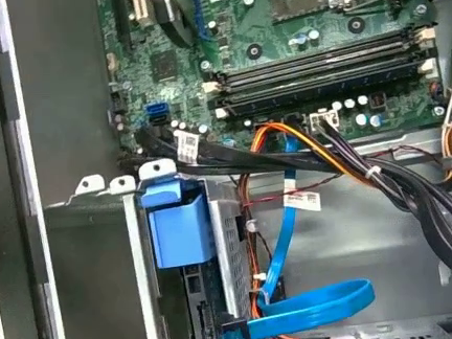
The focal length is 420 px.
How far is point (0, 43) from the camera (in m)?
0.191
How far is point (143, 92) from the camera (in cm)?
33.3
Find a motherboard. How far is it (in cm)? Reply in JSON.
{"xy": [221, 49], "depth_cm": 32.1}
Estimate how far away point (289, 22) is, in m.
0.309
